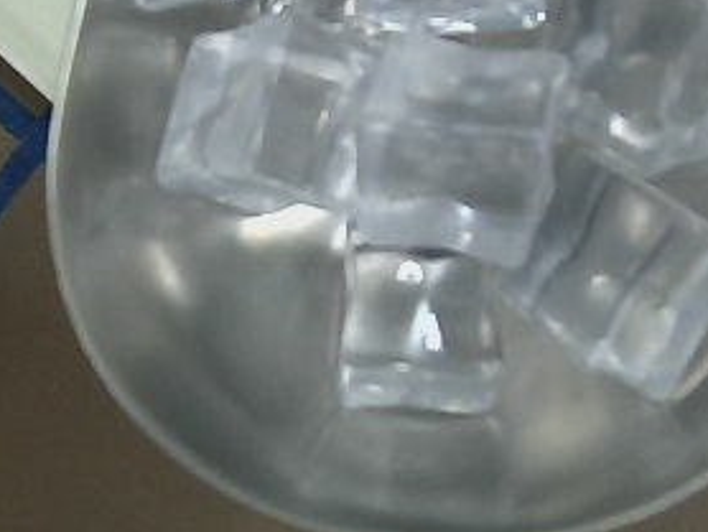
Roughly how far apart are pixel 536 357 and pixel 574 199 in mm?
22

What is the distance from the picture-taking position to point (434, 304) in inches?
6.29

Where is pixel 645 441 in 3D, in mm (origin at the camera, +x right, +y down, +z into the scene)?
(37, 22, 150)

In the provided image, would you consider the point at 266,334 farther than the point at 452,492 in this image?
Yes

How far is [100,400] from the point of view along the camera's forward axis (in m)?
0.36

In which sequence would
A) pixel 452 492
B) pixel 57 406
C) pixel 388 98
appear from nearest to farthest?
pixel 452 492, pixel 388 98, pixel 57 406

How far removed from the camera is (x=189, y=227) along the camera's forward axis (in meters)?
0.17

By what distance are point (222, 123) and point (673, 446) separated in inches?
2.92

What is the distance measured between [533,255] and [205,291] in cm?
4.6

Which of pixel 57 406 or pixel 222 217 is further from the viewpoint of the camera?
pixel 57 406

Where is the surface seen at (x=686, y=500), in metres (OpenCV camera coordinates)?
(0.094, 0.067, 0.334)

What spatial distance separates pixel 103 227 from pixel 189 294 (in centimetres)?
1.5

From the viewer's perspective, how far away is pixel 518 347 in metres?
0.16

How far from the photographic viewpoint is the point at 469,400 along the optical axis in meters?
0.15

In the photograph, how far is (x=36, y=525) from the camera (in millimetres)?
365

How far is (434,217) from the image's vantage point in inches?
6.32

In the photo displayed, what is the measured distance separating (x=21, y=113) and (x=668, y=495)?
284 millimetres

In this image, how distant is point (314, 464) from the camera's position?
0.15 meters

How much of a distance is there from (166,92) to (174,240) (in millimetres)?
21

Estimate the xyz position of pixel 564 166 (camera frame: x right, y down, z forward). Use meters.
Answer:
(0.029, -0.014, 0.160)

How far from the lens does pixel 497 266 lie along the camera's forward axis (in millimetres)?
160

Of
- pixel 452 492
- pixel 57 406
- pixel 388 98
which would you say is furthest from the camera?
pixel 57 406

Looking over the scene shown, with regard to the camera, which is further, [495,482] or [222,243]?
[222,243]
